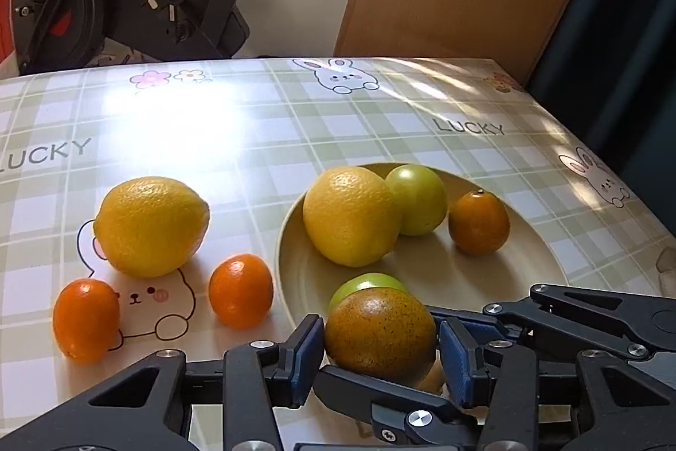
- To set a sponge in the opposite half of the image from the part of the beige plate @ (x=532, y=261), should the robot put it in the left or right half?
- Left
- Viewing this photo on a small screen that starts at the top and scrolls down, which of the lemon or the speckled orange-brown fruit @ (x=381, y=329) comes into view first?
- The lemon
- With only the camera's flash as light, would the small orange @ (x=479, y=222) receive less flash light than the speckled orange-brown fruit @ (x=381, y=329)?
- Yes
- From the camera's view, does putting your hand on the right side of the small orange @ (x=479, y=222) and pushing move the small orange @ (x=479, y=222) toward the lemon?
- Yes
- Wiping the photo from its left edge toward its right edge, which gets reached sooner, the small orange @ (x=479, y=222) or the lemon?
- The lemon
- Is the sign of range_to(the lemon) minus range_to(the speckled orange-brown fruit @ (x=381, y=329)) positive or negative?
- Positive
